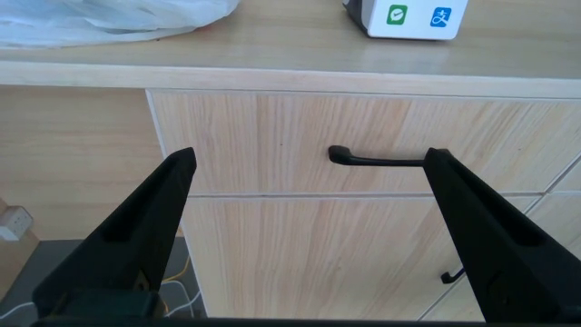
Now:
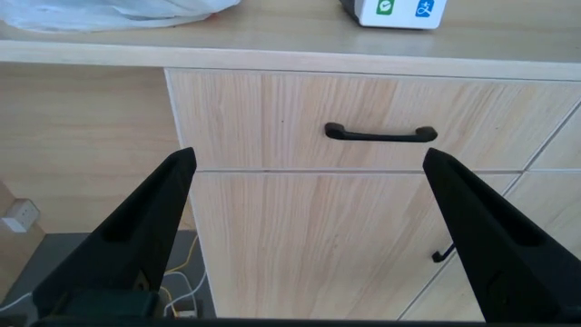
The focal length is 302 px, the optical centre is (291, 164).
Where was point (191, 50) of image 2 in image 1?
[175, 69]
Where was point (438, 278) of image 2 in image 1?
[446, 297]
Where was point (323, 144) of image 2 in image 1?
[326, 168]
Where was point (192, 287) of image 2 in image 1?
[189, 297]
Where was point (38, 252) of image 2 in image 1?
[32, 260]
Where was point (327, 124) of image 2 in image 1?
[331, 148]
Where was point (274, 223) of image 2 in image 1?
[273, 247]
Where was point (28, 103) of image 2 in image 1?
[17, 109]
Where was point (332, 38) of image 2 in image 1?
[337, 52]
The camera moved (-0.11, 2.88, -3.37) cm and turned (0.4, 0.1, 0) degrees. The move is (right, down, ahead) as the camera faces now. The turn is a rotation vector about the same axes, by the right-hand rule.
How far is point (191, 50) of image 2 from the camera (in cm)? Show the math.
In image 1: (175, 69)
Lens distortion: small
Without the rotation = (175, 69) rotated by (-0.4, -0.1, 0) degrees = (175, 71)
Parallax in y = 71 - 50 = 21 px
Pixels from centre = 71 - 164 = -93 px
Depth = (focal length * move down - pixels from centre * move ahead) / parallax = (302 * 2.88 - (-93) * (-3.37)) / 21 = (869.76 - 313.41) / 21 = 556.35 / 21 = 26.5 cm
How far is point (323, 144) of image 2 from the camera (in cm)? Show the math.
In image 1: (326, 168)
Lens distortion: small
Without the rotation = (326, 168) rotated by (-0.4, -0.1, 0) degrees = (325, 170)
Parallax in y = 170 - 144 = 26 px
Pixels from centre = 170 - 164 = 6 px
Depth = (focal length * move down - pixels from centre * move ahead) / parallax = (302 * 2.88 - 6 * (-3.37)) / 26 = (869.76 - (-20.22)) / 26 = 889.98 / 26 = 34.2 cm
